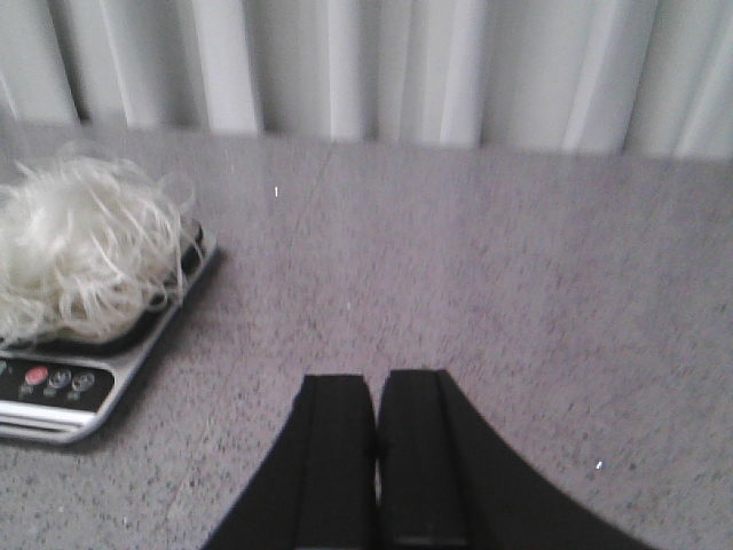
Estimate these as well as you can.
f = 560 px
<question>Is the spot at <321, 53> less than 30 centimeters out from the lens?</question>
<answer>Nope.</answer>
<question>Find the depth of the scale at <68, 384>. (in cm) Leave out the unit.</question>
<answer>32.9</answer>
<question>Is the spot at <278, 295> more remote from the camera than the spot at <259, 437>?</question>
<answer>Yep.</answer>
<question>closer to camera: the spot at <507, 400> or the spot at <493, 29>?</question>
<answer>spot at <507, 400></answer>
